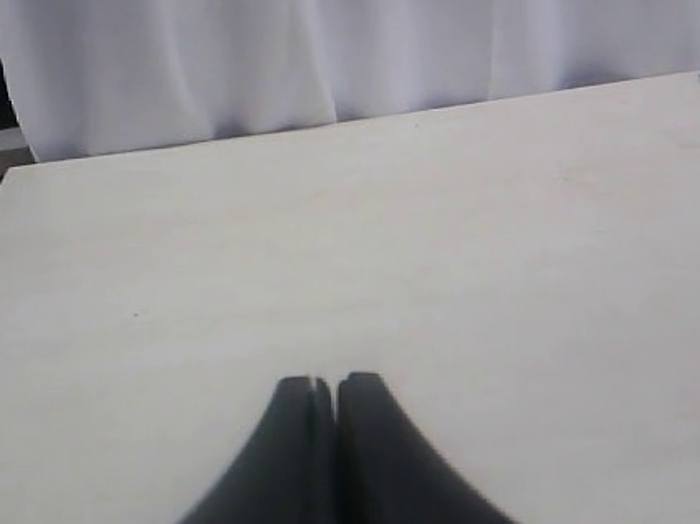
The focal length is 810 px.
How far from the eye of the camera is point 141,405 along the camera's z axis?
41.0cm

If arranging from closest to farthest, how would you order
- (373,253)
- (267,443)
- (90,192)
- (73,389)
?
(267,443) < (73,389) < (373,253) < (90,192)

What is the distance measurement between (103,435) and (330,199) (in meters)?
0.246

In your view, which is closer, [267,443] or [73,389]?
[267,443]

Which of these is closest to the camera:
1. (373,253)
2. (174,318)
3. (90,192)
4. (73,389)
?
(73,389)

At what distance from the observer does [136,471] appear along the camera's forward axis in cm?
37.3

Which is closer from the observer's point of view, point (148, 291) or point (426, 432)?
point (426, 432)

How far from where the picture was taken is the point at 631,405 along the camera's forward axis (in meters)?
0.381

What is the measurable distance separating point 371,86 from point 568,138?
6.56 inches

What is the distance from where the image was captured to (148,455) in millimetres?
380

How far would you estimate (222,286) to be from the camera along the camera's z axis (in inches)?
19.45

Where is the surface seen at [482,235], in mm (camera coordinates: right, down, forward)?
(83, -17, 515)

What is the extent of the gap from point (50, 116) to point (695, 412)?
1.705ft

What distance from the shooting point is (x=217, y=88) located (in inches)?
25.69

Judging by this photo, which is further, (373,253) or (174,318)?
(373,253)

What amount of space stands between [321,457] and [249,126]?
60.4cm

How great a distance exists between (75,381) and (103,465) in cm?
7.0

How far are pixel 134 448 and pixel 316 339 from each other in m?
0.112

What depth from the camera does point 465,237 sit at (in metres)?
0.515

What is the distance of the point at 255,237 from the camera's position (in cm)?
53.9

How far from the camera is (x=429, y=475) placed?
0.285ft

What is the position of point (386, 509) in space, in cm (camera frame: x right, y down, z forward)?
(0.3, 2.4, 7.9)

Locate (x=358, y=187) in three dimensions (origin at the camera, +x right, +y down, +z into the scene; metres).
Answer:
(0.006, -0.054, 0.586)
